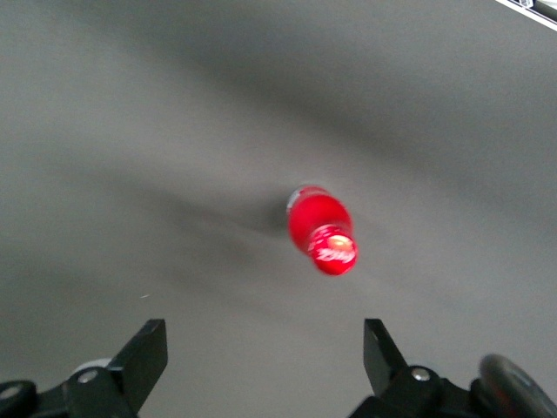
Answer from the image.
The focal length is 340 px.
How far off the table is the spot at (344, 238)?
0.174 m
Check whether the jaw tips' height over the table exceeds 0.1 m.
Yes
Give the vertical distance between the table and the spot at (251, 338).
0.000 m
